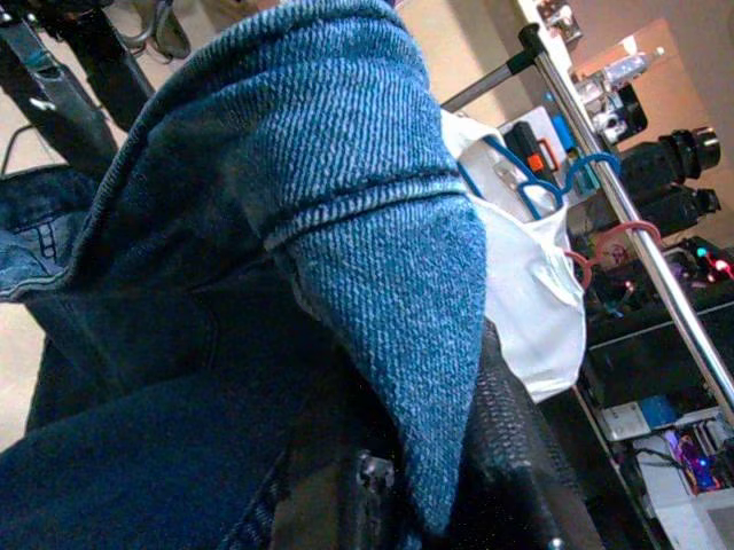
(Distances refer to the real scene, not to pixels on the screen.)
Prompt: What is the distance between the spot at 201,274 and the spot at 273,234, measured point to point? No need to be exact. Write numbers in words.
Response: six centimetres

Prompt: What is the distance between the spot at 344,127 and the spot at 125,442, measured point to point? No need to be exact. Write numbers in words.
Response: eleven centimetres

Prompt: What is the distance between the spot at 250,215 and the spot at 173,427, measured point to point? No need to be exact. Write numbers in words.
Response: eight centimetres

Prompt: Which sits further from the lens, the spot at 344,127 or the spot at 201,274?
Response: the spot at 201,274

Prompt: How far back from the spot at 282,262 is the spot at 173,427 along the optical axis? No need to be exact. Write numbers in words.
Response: five centimetres

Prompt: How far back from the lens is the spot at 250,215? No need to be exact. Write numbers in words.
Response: seven centimetres

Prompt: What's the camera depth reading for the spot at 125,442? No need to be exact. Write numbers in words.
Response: twelve centimetres

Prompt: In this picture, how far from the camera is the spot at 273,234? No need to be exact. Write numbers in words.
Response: six centimetres

